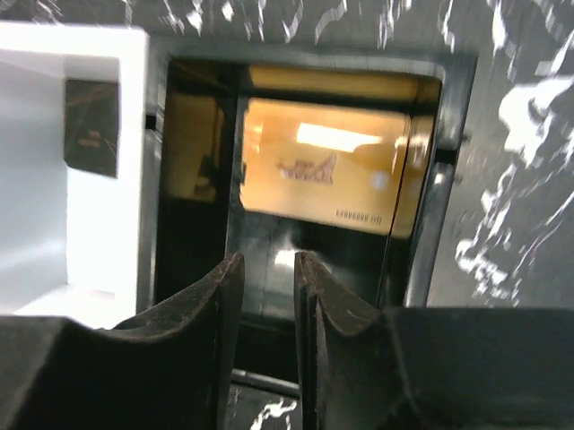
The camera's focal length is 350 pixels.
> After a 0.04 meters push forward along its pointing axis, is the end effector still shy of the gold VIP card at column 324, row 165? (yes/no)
Yes.
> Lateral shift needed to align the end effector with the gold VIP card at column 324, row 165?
Close to 0.03 meters to the right.
